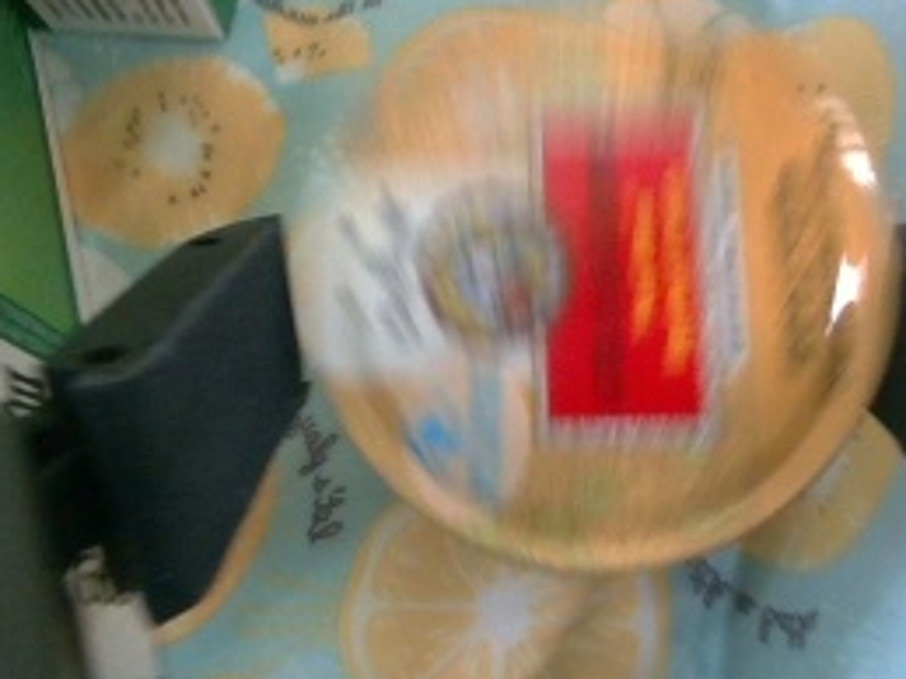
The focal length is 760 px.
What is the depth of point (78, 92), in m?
0.156
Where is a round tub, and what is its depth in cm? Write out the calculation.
Location: (596, 299)
Endpoints: (295, 290), (897, 290)
Size in the image = 897 - 295 = 602 px
Real size ≈ 6.1 cm
Distance from the camera = focal length * real size / size in the image = 760 * 6.1 / 602 = 7.7 cm
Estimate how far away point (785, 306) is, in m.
0.075
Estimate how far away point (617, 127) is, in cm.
7.5
